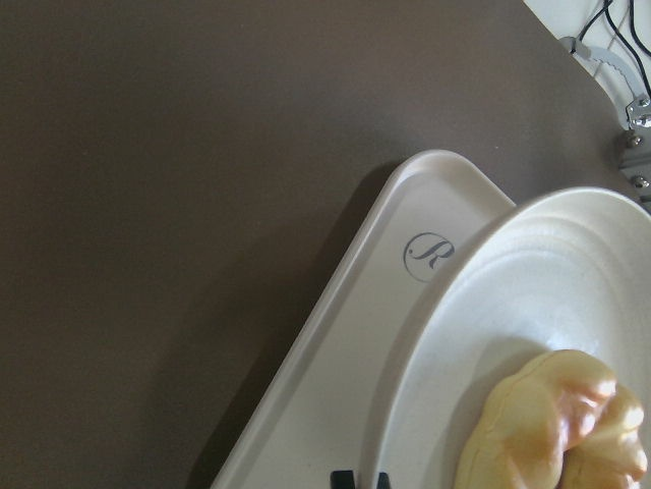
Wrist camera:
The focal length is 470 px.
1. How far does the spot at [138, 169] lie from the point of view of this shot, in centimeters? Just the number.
19
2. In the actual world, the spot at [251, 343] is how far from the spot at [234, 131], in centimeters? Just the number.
9
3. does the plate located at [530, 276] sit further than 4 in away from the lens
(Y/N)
Y
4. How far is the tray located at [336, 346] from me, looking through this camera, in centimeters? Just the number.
22
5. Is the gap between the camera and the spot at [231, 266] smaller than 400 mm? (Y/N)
Y
